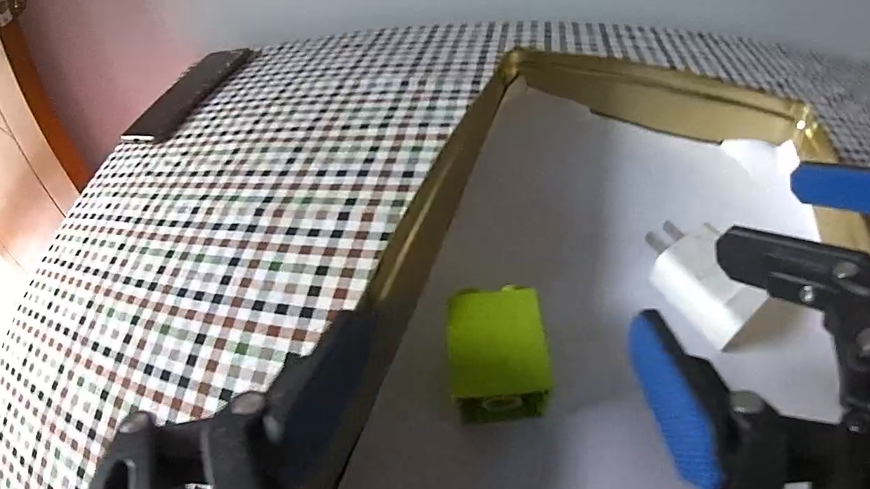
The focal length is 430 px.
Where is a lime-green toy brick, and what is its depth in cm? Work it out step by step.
Pixel: (499, 362)
Edge pixels: (447, 359), (548, 349)
Size in the image = sqrt((548 - 447)^2 + (359 - 349)^2) = 101 px
Physical size ≈ 3.1 cm
Distance from the camera = focal length * physical size / size in the image = 430 * 3.1 / 101 = 13.2 cm
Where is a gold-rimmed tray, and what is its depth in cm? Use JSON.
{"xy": [438, 208], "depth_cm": 17.6}
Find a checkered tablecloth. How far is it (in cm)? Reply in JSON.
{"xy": [242, 231], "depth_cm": 21.2}
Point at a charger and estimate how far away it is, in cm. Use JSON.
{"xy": [703, 294], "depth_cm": 15.2}
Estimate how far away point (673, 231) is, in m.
0.200
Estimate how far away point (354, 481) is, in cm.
12.0
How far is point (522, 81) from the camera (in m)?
0.254
